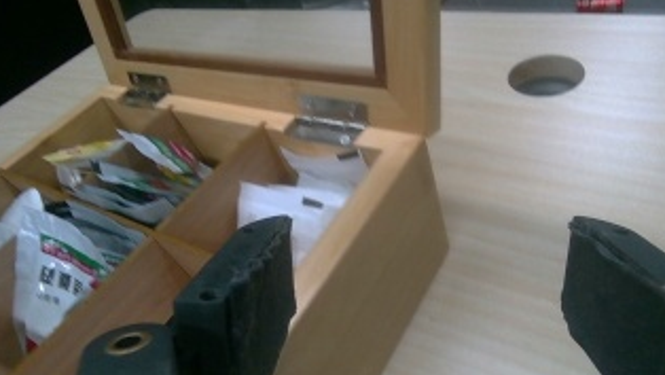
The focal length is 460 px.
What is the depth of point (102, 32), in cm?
26.8
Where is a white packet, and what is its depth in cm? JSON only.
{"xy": [62, 268], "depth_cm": 19.2}
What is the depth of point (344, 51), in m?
0.197
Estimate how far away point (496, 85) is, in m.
0.317
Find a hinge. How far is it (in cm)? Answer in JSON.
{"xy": [333, 119], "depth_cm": 20.2}
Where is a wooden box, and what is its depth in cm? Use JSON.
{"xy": [295, 58], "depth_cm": 21.0}
